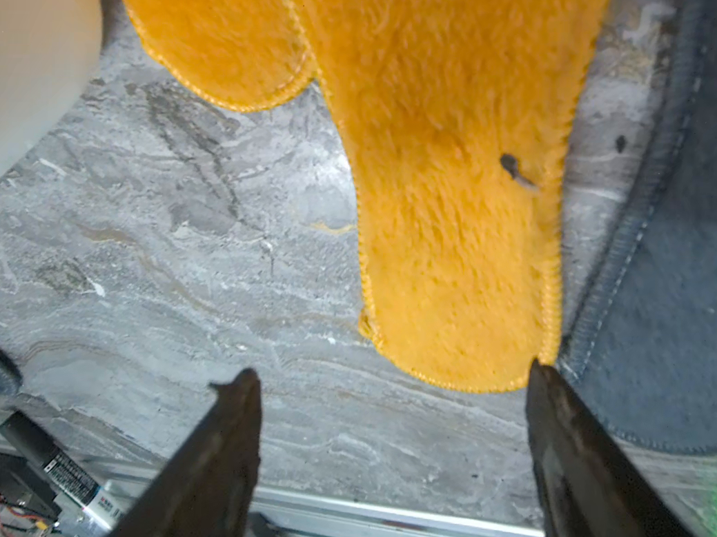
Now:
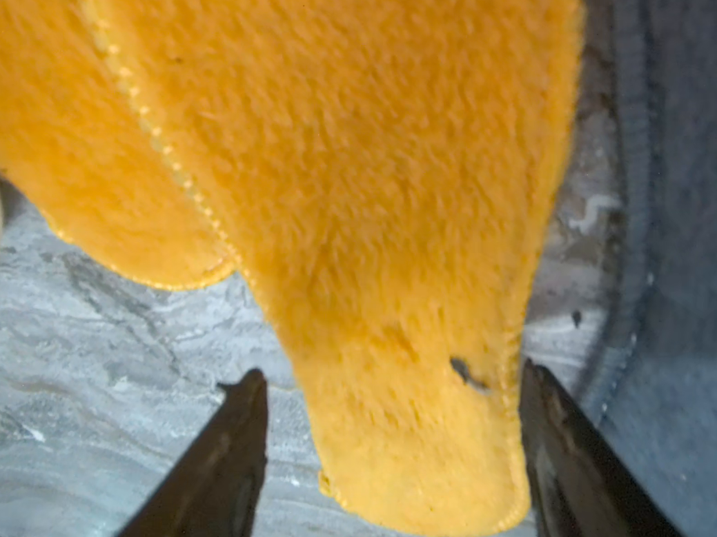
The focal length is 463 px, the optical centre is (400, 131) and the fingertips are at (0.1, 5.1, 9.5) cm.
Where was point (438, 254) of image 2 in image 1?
[500, 40]
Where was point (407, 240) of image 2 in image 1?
[472, 28]
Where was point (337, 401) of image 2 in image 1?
[391, 201]
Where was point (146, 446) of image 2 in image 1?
[197, 299]
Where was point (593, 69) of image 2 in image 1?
out of view
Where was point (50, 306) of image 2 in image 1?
[128, 143]
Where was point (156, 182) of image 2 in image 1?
out of view
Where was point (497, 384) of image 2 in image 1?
[543, 183]
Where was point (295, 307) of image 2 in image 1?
[364, 95]
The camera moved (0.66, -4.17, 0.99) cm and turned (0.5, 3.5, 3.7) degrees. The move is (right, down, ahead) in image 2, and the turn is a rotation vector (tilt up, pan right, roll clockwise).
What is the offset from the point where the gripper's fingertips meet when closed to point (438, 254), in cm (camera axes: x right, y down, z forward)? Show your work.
In image 1: (500, 40)
Lens distortion: small
Without the rotation = (500, 40) rotated by (-0.5, -3.5, -3.7) degrees = (465, 40)
Shift in y = 40 - 254 = -214 px
Pixels from centre = 40 - 131 = -91 px
Depth = (focal length * move down - pixels from centre * move ahead) / shift = (463 * (-4.17) - (-91) * 0.99) / (-214) = (-1930.71 - (-90.09)) / (-214) = -1840.62 / (-214) = 8.6 cm
Right of the camera: about 0.7 cm
Down from the camera: about 2.1 cm
From the fingertips = (right, down, depth) - fingertips = (0.7, 2.1, 8.6) - (0.1, 5.1, 9.5) = (0.6, -3.0, -0.9) cm
Is that point where the fingertips would close? no
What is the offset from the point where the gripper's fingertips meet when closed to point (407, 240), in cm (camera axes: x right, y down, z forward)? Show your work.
In image 1: (472, 28)
Lens distortion: small
Without the rotation = (472, 28) rotated by (-0.5, -3.5, -3.7) degrees = (437, 29)
Shift in y = 29 - 240 = -211 px
Pixels from centre = 29 - 131 = -102 px
Depth = (focal length * move down - pixels from centre * move ahead) / shift = (463 * (-4.17) - (-102) * 0.99) / (-211) = (-1930.71 - (-100.98)) / (-211) = -1829.73 / (-211) = 8.7 cm
Right of the camera = (x - centre x) * depth / focal length = (407 - 400) * 8.7 / 463 = 0.1 cm
Down from the camera = (y - centre y) * depth / focal length = (240 - 131) * 8.7 / 463 = 2.0 cm
From the fingertips = (right, down, depth) - fingertips = (0.1, 2.0, 8.7) - (0.1, 5.1, 9.5) = (0.0, -3.1, -0.8) cm
Is that point where the fingertips would close? no
